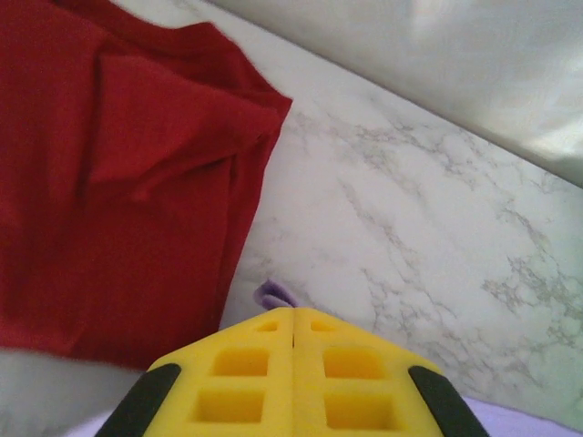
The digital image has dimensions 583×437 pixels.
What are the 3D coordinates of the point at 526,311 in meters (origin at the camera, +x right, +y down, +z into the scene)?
(0.267, 0.108, 0.400)

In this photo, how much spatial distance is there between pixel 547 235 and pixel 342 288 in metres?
0.303

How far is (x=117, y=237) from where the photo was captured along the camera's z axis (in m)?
0.217

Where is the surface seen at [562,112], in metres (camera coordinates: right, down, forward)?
(0.277, -0.106, 0.359)

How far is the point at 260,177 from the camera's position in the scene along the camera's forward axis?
0.261 metres

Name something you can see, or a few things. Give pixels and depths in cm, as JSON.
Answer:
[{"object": "red t-shirt", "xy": [118, 182], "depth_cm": 22.2}]

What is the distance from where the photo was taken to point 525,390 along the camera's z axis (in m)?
0.382

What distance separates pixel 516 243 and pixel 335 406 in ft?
1.416

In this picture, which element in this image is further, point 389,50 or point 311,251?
point 389,50

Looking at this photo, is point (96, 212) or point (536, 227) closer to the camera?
point (96, 212)

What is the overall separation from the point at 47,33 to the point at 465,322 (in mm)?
413

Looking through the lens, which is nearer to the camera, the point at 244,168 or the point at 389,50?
the point at 244,168

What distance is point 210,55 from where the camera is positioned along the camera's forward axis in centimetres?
26.7

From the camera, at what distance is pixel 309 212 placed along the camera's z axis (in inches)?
12.02

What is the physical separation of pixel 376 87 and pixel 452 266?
0.646 feet

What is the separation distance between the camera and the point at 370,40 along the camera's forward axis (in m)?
0.319

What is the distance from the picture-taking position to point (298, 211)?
301 mm

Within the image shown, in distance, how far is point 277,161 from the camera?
0.300 m
